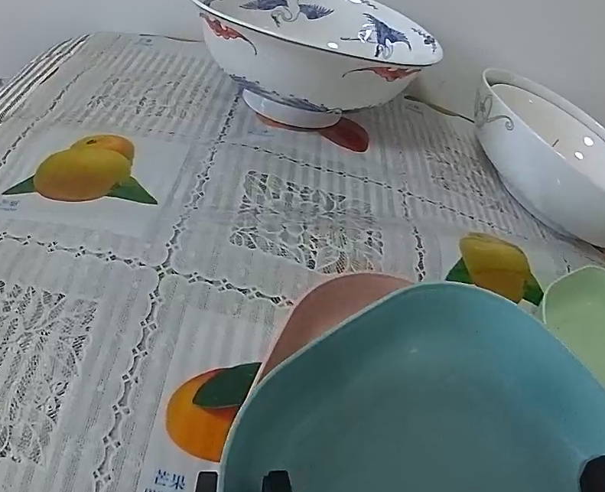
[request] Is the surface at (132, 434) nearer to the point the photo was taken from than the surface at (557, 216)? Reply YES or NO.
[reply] YES
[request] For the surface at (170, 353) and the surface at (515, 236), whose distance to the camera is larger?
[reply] the surface at (515, 236)
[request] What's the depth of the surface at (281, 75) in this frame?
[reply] 27.1 cm
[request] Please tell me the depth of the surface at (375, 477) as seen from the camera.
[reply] 13.2 cm
